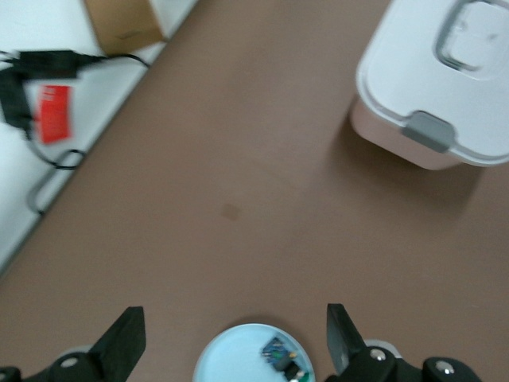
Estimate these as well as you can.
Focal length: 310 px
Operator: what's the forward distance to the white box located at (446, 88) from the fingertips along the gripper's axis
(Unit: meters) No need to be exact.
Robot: 0.25
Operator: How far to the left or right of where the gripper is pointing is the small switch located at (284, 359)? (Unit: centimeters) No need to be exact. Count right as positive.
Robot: 5
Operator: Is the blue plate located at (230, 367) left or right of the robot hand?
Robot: left
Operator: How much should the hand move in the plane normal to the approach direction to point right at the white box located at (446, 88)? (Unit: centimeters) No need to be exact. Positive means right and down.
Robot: 26, -18
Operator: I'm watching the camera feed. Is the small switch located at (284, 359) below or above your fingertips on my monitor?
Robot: below
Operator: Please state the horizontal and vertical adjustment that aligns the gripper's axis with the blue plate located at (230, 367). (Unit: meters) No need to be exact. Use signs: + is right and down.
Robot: -0.03, 0.24
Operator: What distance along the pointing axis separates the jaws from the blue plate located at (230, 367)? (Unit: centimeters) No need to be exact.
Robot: 31
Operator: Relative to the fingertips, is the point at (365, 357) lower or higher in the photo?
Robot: lower
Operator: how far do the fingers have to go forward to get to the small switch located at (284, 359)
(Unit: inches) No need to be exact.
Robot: 11
